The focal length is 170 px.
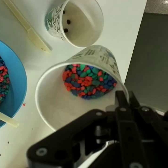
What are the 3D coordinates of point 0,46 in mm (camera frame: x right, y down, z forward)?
(-137, -62, 290)

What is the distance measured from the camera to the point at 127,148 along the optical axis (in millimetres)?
78

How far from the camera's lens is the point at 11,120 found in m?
0.31

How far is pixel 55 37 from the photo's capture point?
1.291 ft

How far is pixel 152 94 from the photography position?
2.345 feet

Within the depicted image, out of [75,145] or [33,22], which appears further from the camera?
[33,22]

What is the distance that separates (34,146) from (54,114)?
0.320 feet

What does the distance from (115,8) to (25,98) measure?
0.33 metres

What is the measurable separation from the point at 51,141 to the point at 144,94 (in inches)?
27.53

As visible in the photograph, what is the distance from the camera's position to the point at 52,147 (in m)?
0.09

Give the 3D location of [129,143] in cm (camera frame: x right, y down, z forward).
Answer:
(2.2, 2.9, 8.3)

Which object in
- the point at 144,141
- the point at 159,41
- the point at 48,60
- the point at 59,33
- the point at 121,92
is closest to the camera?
the point at 144,141

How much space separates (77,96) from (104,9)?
12.36 inches

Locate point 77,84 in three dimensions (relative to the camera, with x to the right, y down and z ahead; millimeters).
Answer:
(-7, 1, 211)

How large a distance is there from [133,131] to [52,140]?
0.145ft

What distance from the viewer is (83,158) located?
4.30 inches

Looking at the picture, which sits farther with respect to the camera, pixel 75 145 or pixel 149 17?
pixel 149 17

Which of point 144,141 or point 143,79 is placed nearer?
point 144,141

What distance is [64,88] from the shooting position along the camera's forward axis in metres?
0.21

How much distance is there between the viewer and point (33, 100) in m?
0.40

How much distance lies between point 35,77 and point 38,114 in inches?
3.77

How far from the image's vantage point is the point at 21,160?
7.9 centimetres

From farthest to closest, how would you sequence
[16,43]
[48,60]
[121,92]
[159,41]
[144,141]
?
[159,41] > [48,60] > [16,43] > [121,92] > [144,141]
